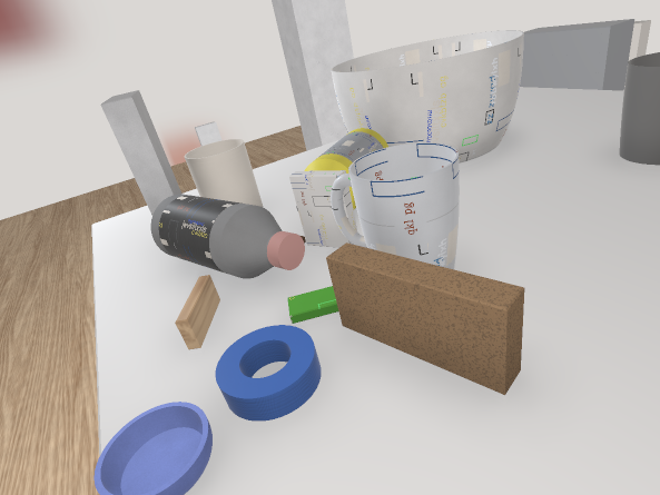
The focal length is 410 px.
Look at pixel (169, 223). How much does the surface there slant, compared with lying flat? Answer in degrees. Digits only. 51
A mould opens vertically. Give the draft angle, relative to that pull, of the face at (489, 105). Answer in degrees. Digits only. 8
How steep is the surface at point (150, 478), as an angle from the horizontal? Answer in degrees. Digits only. 0
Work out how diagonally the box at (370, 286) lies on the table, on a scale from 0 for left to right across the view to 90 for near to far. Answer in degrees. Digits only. 43
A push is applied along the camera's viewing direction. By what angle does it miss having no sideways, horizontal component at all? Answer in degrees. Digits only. 62
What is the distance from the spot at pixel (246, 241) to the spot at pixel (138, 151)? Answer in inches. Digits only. 6.4
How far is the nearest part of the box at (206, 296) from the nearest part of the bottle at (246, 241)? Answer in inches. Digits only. 0.6
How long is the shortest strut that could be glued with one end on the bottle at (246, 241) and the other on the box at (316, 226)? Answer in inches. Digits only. 0.9
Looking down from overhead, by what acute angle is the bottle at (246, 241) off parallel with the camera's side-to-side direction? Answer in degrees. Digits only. 39
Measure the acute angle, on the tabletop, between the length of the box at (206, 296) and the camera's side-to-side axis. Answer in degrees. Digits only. 89
